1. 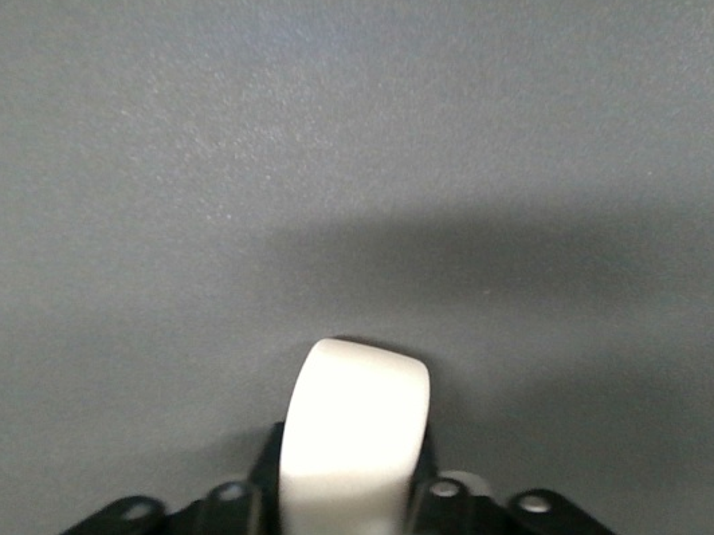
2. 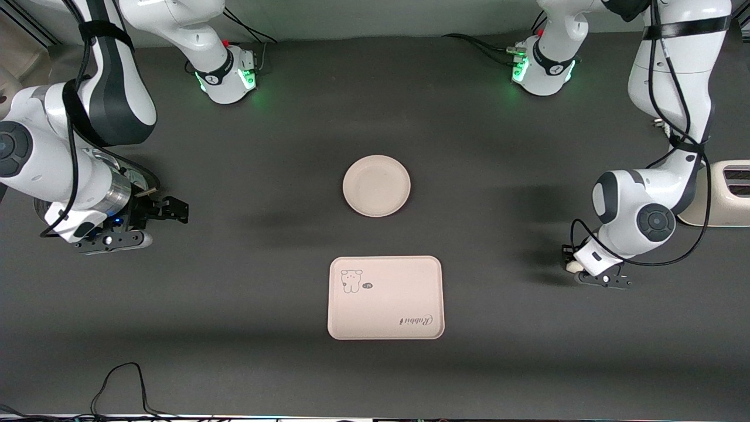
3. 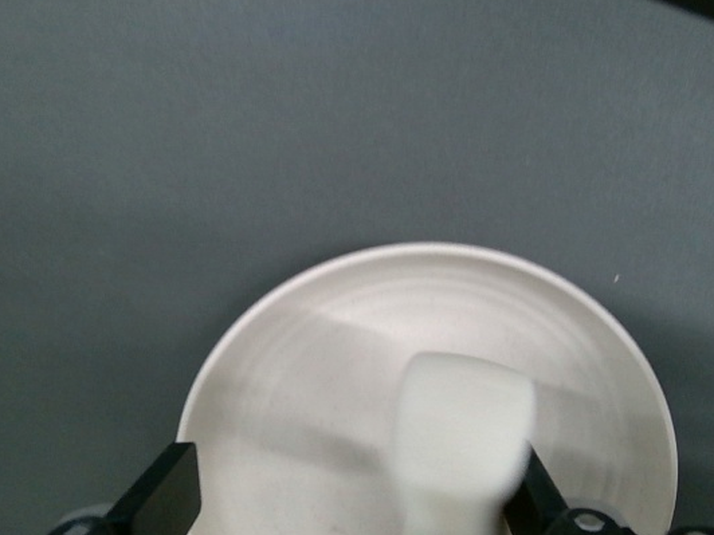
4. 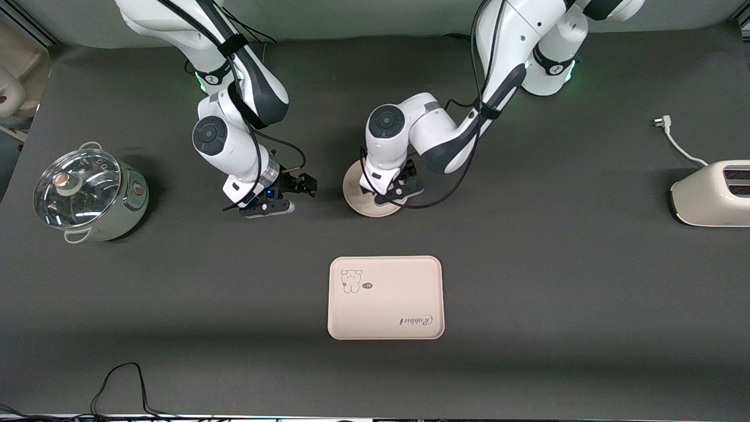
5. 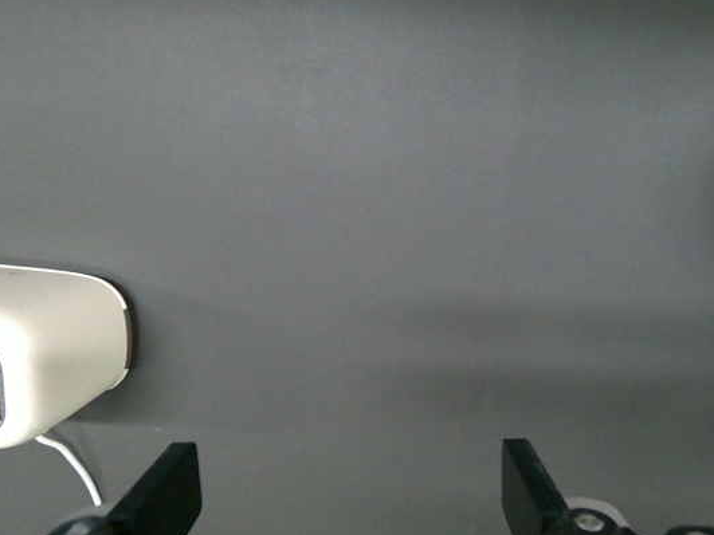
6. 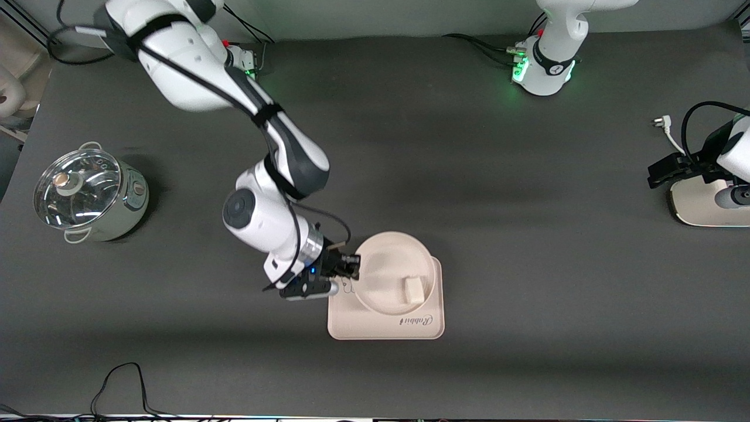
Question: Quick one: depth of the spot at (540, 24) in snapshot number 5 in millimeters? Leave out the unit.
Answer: 503

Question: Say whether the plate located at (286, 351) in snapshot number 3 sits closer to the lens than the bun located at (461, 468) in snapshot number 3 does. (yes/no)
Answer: No.

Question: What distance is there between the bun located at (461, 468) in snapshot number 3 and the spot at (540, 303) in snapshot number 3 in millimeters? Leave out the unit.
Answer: 88

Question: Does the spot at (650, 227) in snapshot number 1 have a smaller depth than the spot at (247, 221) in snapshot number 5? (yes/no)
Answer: Yes.

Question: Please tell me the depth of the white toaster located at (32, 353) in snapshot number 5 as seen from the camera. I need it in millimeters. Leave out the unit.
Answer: 452

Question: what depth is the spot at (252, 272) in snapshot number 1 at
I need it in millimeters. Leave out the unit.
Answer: 158

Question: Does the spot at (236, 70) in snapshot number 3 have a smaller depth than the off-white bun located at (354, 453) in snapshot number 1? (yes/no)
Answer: No.

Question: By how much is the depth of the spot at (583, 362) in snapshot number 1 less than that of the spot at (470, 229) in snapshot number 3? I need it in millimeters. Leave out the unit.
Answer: 58

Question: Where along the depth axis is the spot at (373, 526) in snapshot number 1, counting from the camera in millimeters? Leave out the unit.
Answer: 127

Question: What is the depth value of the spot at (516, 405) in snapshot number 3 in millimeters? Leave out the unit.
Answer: 147

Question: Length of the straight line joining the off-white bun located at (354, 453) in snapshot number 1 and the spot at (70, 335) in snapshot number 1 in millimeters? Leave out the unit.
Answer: 99

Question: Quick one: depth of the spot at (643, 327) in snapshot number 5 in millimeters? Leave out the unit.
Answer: 543

